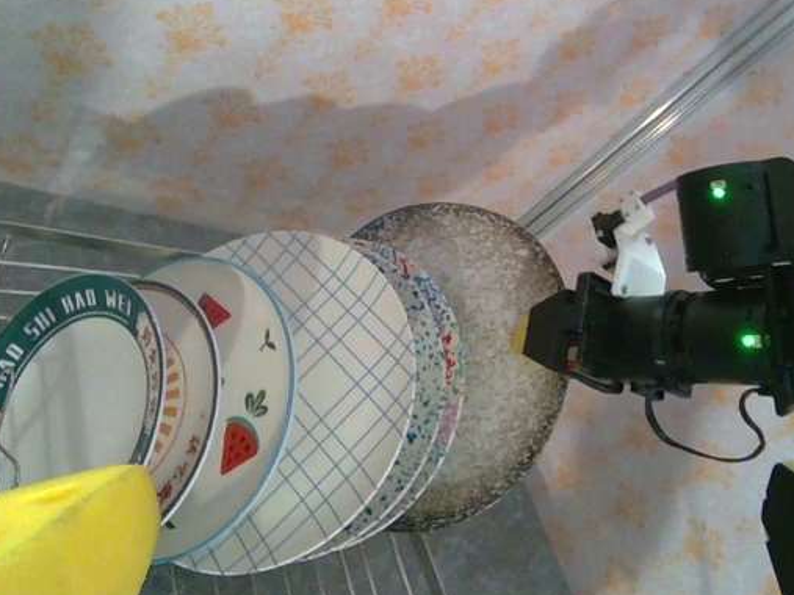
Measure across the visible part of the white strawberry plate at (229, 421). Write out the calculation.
True size ≈ 18.1 cm
Edges: (220, 261), (227, 532)
Apparent size = sqrt((227 - 220)^2 + (532 - 261)^2) = 271 px
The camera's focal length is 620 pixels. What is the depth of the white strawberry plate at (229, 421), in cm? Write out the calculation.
Depth = focal length * true size / apparent size = 620 * 18.1 / 271 = 41.4 cm
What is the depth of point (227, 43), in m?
0.533
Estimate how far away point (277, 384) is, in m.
0.400
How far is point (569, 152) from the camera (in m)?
0.854
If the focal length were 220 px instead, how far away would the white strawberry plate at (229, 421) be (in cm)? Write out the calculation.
Depth = focal length * true size / apparent size = 220 * 18.1 / 271 = 14.7 cm
